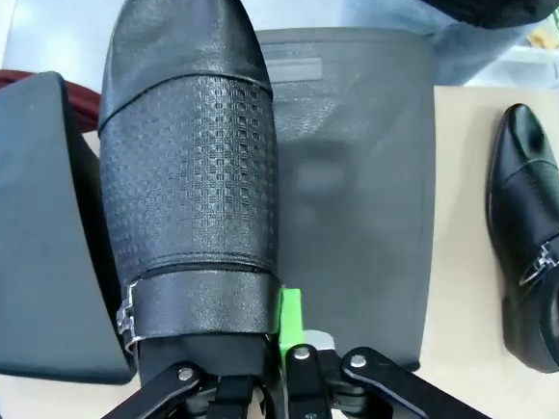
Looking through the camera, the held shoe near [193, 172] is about 4.7 inches away.
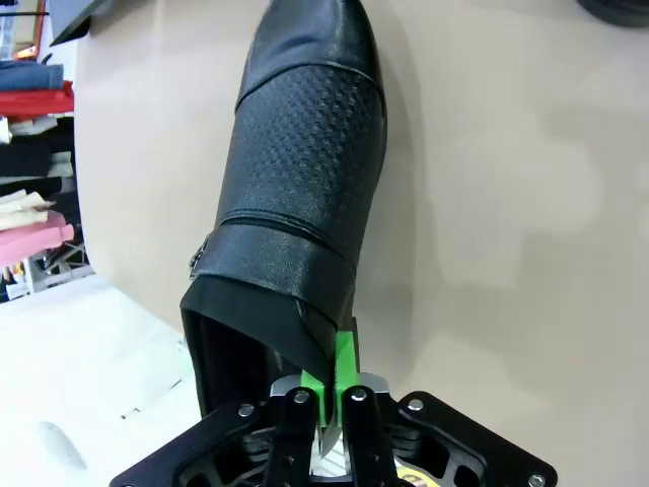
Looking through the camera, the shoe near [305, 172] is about 5.1 inches away.
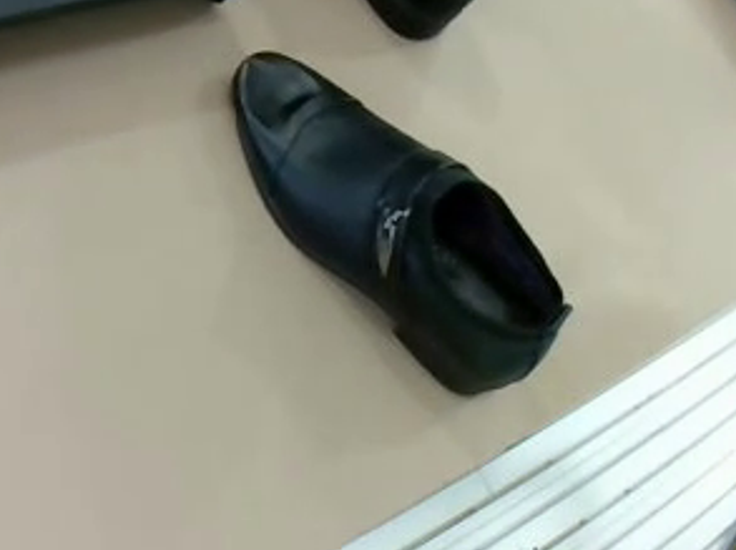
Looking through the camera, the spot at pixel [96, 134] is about 22.3 inches away.
